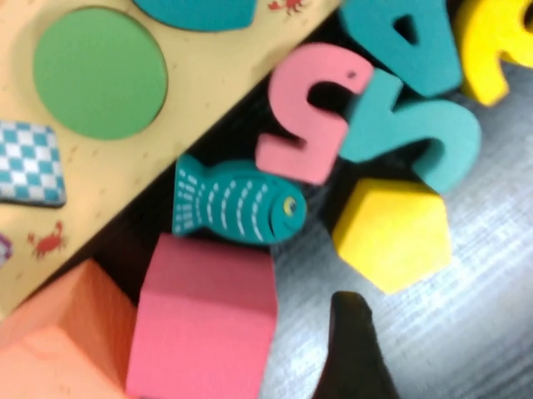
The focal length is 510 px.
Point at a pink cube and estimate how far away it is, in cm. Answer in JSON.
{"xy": [203, 320], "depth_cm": 13.4}
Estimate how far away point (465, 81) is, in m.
0.14
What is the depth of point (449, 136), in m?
0.14
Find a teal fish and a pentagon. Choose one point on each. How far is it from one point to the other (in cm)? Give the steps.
Teal fish: at (236, 202), depth ≈ 14.8 cm
Pentagon: at (391, 234), depth ≈ 15.3 cm
Difference in the image plane ≈ 4.7 cm
Depth difference = 15.3 - 14.8 = 0.5 cm
Straight-line distance = sqrt(difference in the image plane^2 + depth difference^2) = sqrt(4.7^2 + 0.5^2) = 4.7 cm
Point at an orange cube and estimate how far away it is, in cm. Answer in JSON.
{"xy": [51, 349], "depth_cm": 13.6}
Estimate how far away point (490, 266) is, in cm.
17.1
